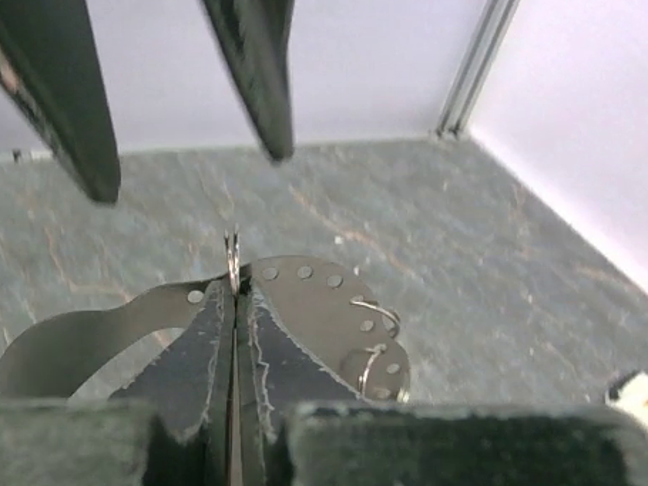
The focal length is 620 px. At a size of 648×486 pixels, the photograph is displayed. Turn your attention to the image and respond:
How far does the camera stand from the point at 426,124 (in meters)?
0.99

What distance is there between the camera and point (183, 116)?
78.6 centimetres

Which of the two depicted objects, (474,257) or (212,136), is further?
(212,136)

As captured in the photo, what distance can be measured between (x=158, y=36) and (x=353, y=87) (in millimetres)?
295

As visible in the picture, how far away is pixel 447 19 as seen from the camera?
87.1 centimetres

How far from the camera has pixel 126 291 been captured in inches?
20.84

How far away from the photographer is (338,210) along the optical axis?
0.71 metres

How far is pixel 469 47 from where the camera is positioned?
0.92m

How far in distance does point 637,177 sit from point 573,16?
217 millimetres

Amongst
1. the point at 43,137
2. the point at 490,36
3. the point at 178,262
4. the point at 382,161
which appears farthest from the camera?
the point at 490,36

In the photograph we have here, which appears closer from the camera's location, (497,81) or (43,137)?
(43,137)

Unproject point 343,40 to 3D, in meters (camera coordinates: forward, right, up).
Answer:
(0.820, 0.024, 0.269)

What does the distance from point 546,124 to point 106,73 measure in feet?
1.89

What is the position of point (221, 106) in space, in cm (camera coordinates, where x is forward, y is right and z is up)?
(80.0, -13.7, 18.1)

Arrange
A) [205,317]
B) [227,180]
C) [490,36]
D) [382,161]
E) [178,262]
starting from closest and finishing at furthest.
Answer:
[205,317] < [178,262] < [227,180] < [382,161] < [490,36]

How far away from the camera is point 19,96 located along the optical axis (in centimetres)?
13.3

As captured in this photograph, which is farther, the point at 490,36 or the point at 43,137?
the point at 490,36

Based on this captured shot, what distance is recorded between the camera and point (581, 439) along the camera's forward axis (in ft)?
0.11

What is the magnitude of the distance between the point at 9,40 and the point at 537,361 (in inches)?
22.20

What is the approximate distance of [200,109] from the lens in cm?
78.9

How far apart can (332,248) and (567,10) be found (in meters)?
0.45

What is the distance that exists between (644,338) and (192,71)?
57.9 centimetres

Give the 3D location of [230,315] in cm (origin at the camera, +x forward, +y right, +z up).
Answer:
(11.6, -1.8, -1.4)
